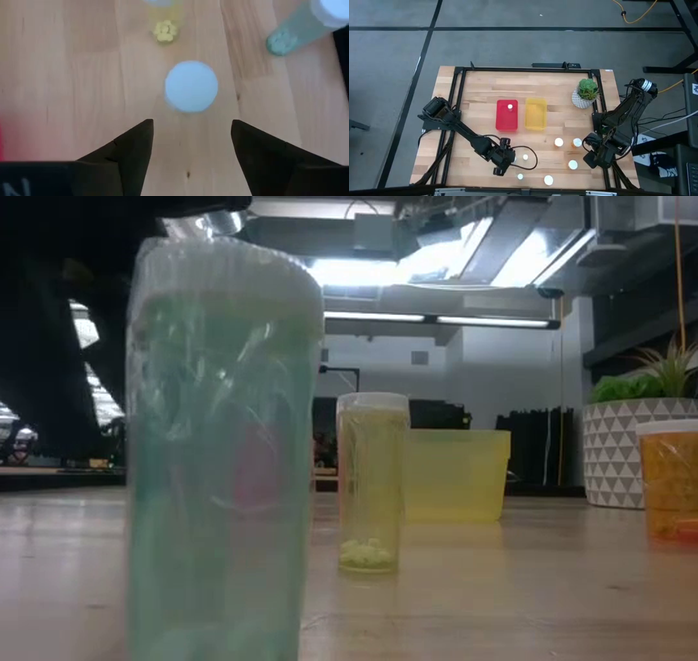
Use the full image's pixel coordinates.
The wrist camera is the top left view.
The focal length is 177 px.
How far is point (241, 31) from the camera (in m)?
0.155
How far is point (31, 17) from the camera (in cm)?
15.7
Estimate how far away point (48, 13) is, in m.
0.158
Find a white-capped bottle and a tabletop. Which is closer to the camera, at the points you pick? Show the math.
White-capped bottle: pixel (191, 86), depth ≈ 8.6 cm
Tabletop: pixel (81, 81), depth ≈ 15.1 cm
Comparison: 8.6 < 15.1
Answer: white-capped bottle
